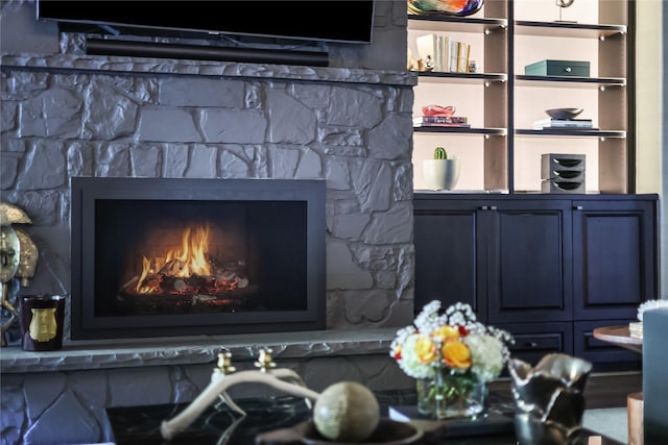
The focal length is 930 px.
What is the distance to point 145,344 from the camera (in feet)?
12.2

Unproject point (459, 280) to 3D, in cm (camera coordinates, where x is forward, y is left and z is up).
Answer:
(489, -66, -31)

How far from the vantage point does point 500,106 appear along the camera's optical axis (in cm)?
521

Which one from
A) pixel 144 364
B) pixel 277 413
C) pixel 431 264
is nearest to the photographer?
pixel 277 413

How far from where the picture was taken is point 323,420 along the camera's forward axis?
1.58 m

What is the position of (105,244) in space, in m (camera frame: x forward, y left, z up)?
(3.86, 0.95, -0.09)

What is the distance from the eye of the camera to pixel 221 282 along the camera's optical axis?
403cm

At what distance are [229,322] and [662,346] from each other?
1.98 meters

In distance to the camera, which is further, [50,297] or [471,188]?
[471,188]

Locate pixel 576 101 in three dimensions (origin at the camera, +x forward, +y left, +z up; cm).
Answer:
(559, -146, 73)

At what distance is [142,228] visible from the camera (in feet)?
12.9

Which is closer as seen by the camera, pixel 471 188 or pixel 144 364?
pixel 144 364

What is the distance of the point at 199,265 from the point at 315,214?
0.55m

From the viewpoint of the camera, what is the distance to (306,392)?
2.11m

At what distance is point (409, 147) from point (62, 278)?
1604 millimetres

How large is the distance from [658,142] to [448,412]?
11.7 ft

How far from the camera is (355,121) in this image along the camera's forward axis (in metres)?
4.09

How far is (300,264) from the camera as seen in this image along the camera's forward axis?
13.5 ft

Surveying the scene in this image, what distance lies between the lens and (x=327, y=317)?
4086mm

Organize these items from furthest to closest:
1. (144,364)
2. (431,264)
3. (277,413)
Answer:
1. (431,264)
2. (144,364)
3. (277,413)

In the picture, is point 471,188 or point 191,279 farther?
point 471,188

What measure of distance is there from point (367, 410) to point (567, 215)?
3.67 m

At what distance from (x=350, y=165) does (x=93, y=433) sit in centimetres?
155
